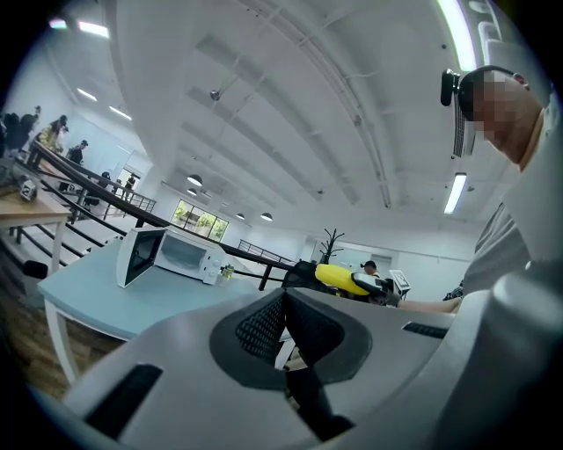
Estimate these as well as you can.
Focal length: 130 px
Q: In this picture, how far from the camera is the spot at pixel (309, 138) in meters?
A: Roughly 2.59 metres.
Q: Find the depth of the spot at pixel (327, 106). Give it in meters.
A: Approximately 1.82 metres.
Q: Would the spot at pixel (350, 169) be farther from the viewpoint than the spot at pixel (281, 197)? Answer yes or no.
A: no
